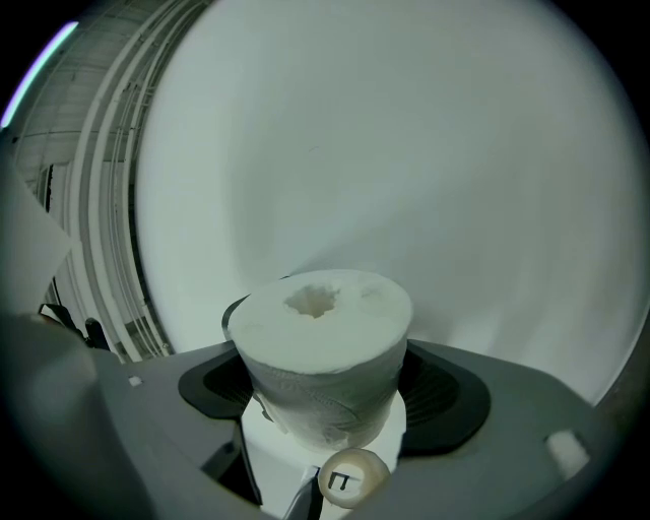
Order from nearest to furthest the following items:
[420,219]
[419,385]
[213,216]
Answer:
[419,385] < [420,219] < [213,216]

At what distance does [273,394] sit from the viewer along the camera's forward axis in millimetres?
66

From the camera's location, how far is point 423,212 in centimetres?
9.5

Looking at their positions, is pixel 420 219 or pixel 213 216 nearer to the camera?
pixel 420 219

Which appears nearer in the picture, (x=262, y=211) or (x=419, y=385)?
(x=419, y=385)

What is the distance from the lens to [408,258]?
10.9 centimetres

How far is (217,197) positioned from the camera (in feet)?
0.435

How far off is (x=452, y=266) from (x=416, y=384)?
0.088 metres

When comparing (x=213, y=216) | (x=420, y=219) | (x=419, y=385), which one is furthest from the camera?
(x=213, y=216)

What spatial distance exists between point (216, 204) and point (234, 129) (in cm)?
7.7

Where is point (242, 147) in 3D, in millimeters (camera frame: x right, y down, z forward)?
(-77, -104, 112)

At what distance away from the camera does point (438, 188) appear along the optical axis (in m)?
0.087

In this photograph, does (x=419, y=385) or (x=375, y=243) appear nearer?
(x=419, y=385)

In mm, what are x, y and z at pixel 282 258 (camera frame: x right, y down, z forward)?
(-38, -3, 132)

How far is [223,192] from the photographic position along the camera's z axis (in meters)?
0.129

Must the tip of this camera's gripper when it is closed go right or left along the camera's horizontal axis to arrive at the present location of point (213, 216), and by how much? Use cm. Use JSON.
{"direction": "left", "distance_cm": 11.4}

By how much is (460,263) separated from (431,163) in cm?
7.8

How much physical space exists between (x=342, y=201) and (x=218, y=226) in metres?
0.130

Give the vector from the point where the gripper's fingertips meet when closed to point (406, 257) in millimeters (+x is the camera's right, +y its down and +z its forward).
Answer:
(69, -56, 3)

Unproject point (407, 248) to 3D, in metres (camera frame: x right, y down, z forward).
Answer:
(0.061, -0.010, 0.107)

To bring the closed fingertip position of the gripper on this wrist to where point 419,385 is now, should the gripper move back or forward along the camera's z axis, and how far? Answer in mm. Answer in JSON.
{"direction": "back", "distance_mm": 40}

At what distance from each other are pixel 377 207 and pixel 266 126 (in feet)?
0.378

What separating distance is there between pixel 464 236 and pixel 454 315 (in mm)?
71

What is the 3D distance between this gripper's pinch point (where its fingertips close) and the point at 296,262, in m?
0.060

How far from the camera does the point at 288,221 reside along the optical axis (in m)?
0.122

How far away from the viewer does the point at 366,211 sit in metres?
0.106

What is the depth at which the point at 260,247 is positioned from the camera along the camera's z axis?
0.441 ft
